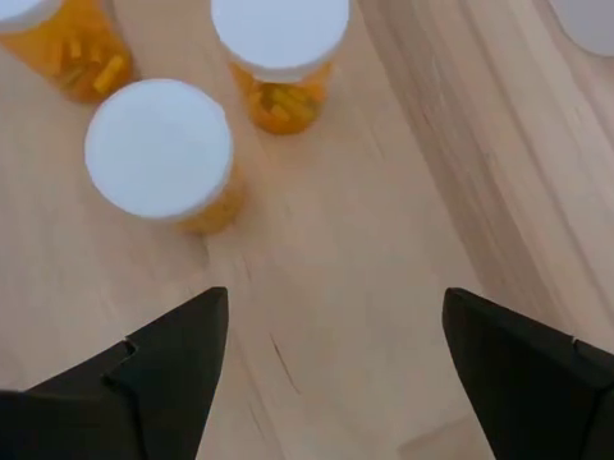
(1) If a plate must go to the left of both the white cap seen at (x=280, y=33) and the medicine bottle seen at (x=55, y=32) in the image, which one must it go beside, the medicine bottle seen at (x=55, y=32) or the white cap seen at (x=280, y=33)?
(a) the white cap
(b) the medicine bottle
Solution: (b)
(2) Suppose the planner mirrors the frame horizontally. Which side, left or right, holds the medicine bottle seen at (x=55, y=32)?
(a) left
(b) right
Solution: (b)
